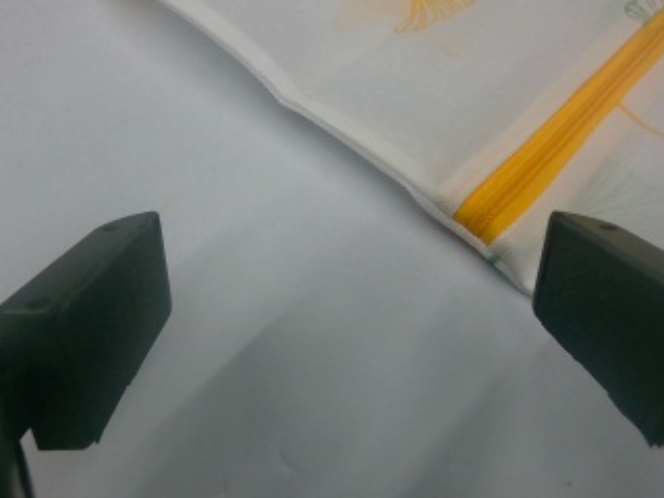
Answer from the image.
Checking: how far is the spot at pixel column 389, row 339 from my camera right now?
0.117 m
From where this photo was taken, how far away is the spot at pixel column 158, row 351?
0.117 m
Is the gap between the camera and the spot at pixel column 629, row 32 smaller than 0.089 m?
no
Relative to the camera, is the spot at pixel column 559, row 42 farther off than the spot at pixel column 440, row 426?
yes
